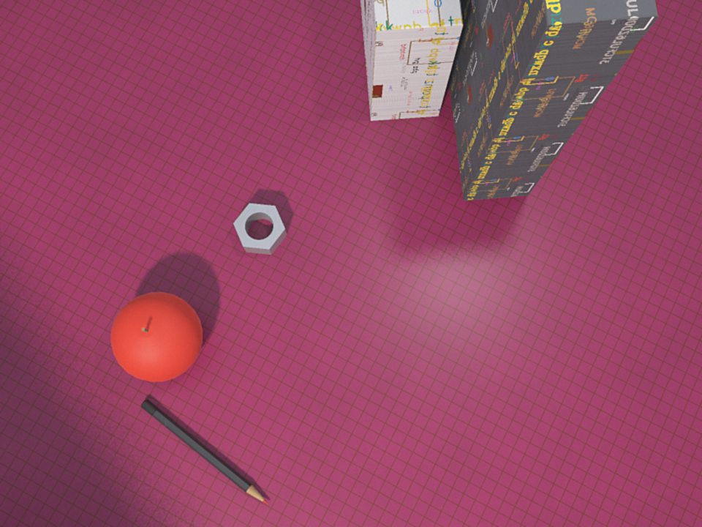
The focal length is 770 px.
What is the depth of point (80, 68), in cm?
71.3
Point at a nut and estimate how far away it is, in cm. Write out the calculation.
Location: (254, 215)
Endpoints: (249, 203), (271, 254)
Span in pixels = sqrt((271 - 249)^2 + (254 - 203)^2) = 56 px
Real span: about 4.8 cm
Depth = focal length * real span / span in pixels = 770 * 4.8 / 56 = 66.0 cm
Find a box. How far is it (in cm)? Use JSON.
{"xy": [532, 82], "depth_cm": 45.8}
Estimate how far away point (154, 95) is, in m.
0.707
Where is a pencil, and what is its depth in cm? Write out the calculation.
Location: (201, 449)
Endpoints: (142, 402), (267, 503)
Span in pixels = sqrt((267 - 142)^2 + (503 - 402)^2) = 161 px
Real span: about 13.2 cm
Depth = focal length * real span / span in pixels = 770 * 13.2 / 161 = 63.1 cm
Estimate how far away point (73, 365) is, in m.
0.653
